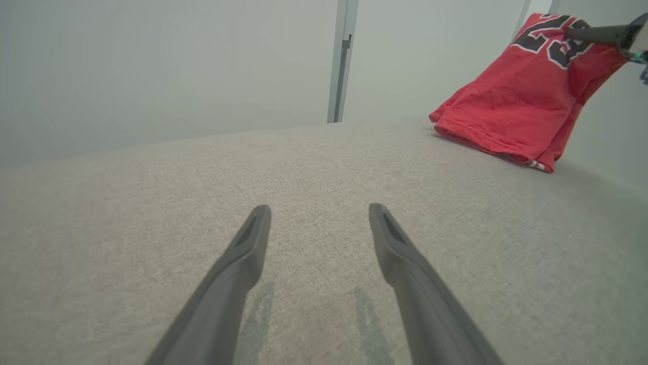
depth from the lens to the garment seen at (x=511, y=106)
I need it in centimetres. 33.1 cm
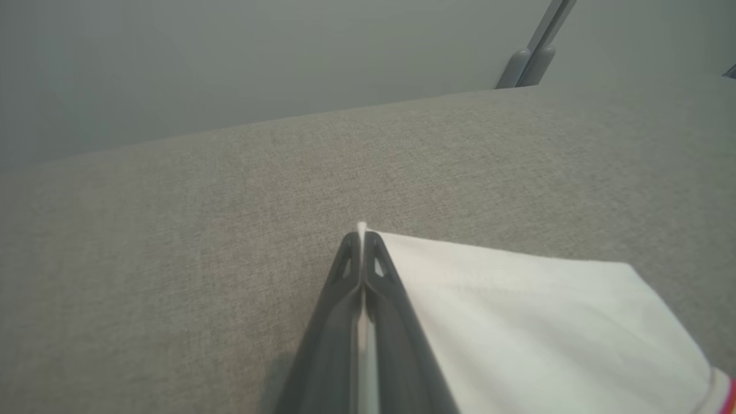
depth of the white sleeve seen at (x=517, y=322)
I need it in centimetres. 11.7 cm
